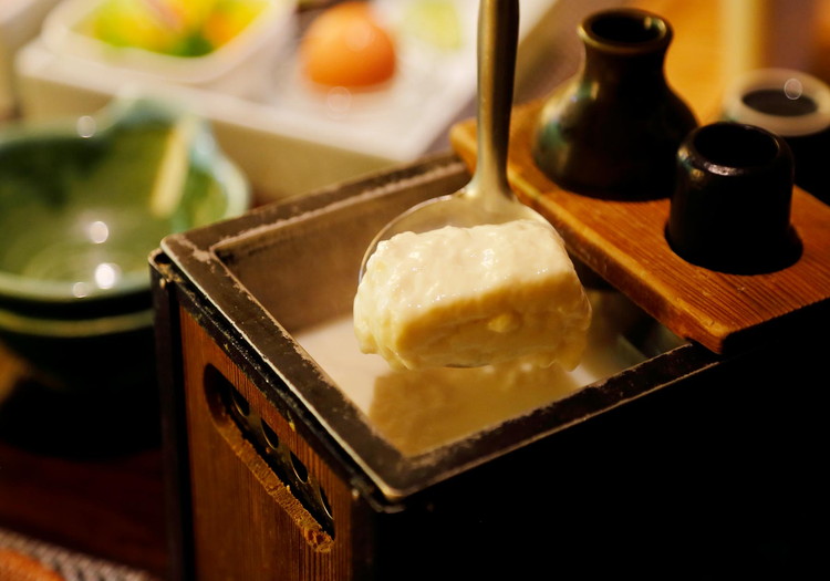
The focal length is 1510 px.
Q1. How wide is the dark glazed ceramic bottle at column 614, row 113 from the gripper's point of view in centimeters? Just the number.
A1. 6.5

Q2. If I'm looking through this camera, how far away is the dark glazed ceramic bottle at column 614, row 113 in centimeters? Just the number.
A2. 51.2

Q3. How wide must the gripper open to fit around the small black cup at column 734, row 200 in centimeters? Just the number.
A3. 3.9

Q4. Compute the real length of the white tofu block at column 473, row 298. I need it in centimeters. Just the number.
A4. 7.0

